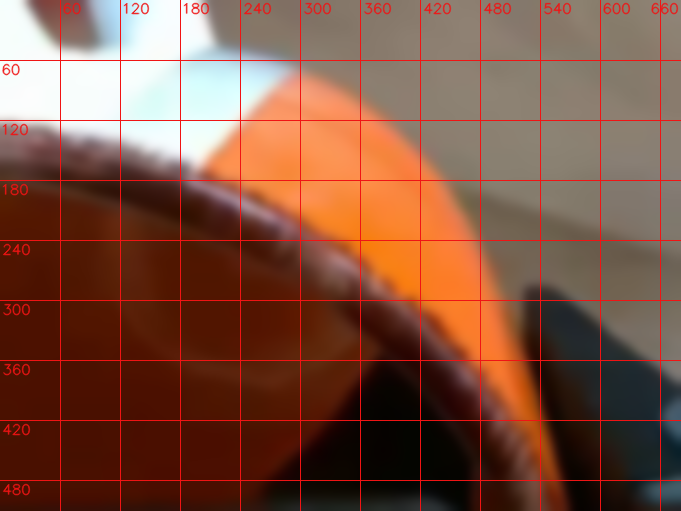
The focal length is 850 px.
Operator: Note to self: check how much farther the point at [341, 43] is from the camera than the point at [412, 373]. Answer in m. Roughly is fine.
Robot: Around 0.18 m
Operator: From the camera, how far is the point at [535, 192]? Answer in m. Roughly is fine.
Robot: Around 0.24 m
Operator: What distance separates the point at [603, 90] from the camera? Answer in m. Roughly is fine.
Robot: Around 0.23 m
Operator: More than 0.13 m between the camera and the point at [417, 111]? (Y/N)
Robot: Y
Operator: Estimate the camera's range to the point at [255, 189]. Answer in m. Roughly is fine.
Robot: Around 0.06 m
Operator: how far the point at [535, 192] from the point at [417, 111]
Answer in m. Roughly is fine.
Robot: Around 0.04 m
